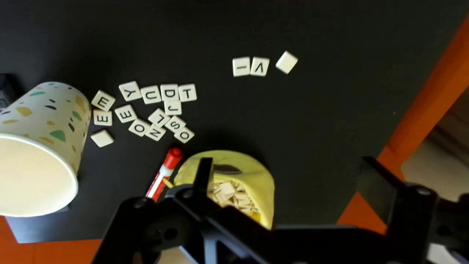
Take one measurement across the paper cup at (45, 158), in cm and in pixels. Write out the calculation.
Physical size ≈ 12.8 cm
Opposite edges: (45, 82), (45, 214)
Size in pixels = 214 − 82 = 132 px
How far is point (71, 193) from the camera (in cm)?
21.9
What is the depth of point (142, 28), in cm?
25.7
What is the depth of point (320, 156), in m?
0.409
